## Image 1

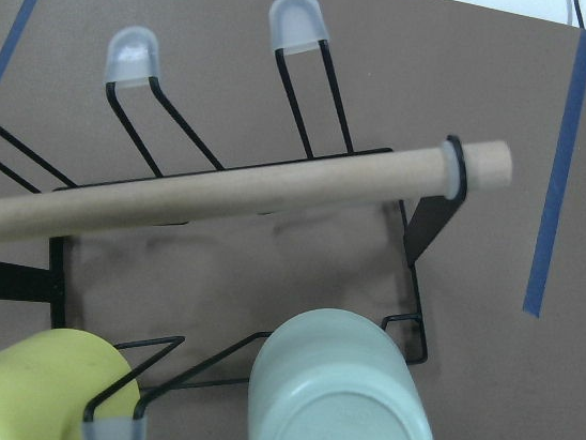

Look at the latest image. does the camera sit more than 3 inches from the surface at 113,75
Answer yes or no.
Yes
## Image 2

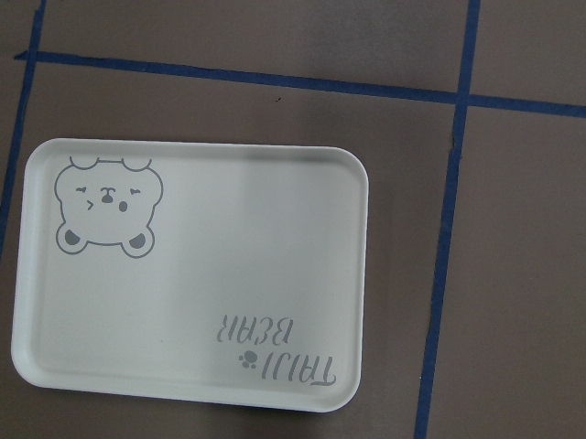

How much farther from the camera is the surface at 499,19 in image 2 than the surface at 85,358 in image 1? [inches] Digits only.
5.9
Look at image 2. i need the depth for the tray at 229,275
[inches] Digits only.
14.8
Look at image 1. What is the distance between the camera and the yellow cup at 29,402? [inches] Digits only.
7.0
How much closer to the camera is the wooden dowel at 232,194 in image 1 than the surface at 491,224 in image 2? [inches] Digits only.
8.6
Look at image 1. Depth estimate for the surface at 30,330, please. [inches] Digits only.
13.0
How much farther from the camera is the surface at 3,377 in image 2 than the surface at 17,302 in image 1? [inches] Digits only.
2.0
